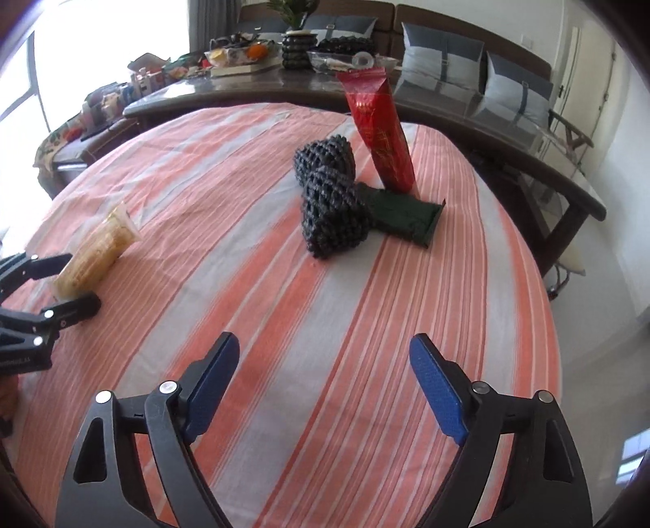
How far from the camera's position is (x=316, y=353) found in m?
0.127

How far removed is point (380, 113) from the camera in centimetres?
13.5

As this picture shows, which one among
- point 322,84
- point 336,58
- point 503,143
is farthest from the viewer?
point 336,58

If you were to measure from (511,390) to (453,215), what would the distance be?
14.8cm

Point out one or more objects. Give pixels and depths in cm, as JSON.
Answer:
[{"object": "dark green packet", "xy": [406, 215], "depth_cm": 17.4}, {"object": "upright red pouch", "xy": [382, 134], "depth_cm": 14.9}]

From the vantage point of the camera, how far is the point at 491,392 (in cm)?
6.4

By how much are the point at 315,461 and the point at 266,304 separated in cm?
9.2

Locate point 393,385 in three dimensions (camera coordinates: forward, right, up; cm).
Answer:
(11.6, 3.7, -6.0)

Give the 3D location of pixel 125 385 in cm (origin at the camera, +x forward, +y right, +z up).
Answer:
(10.2, -11.7, -6.9)

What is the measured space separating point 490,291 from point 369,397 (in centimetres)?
11.2

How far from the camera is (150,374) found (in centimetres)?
10.9

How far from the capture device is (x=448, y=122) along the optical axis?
12.83 inches

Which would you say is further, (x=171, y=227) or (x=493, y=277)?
(x=171, y=227)

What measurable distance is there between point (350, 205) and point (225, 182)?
138 mm

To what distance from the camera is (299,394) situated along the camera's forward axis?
113mm

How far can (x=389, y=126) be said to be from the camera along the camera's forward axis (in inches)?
5.68

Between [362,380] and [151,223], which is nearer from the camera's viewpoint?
[362,380]

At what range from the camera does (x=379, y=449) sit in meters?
0.095
